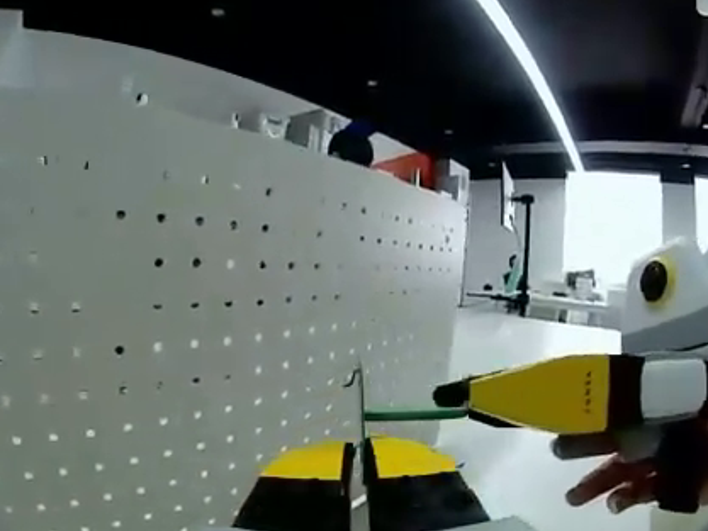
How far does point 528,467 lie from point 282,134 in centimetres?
275.8

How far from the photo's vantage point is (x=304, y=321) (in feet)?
0.92

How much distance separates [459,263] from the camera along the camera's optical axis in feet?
1.59

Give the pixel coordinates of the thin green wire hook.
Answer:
(411, 413)

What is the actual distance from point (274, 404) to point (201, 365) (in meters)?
0.07

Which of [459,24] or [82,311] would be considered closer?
[82,311]

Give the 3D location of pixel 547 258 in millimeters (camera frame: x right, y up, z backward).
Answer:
(2905, 112, -4842)

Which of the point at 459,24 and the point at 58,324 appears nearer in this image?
the point at 58,324

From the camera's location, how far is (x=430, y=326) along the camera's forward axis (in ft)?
1.43

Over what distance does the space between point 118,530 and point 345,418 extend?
0.23 metres

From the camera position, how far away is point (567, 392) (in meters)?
0.10

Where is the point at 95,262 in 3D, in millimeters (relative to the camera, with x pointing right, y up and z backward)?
(-141, 2, -159)

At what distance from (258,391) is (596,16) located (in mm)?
3193

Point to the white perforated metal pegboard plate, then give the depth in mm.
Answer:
(126, 368), 175 mm

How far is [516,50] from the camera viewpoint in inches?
80.88

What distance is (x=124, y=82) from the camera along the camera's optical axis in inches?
78.04

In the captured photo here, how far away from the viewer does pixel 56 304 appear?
14.2 centimetres

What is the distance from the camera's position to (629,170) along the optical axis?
13.642 ft

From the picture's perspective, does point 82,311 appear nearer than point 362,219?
Yes
